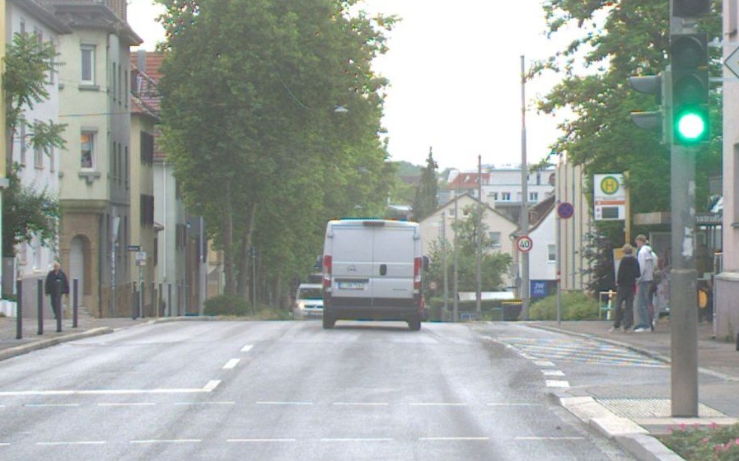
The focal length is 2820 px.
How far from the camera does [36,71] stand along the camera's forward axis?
77.3m

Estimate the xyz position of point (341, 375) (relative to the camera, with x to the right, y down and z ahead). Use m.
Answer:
(-0.29, 1.49, 29.12)

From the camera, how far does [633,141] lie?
66874 mm

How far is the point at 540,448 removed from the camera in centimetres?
1934

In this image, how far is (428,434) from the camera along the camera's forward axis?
20.8m

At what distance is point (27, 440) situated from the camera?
2034 cm

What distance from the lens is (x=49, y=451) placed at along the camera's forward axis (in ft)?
63.9

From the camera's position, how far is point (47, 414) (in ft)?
77.1

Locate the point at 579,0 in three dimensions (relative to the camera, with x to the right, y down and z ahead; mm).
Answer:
(5187, -5658, 69685)

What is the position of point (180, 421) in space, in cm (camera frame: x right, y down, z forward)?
(-150, 150, 2237)

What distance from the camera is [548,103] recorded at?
227 ft

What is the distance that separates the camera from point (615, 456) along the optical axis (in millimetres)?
18480
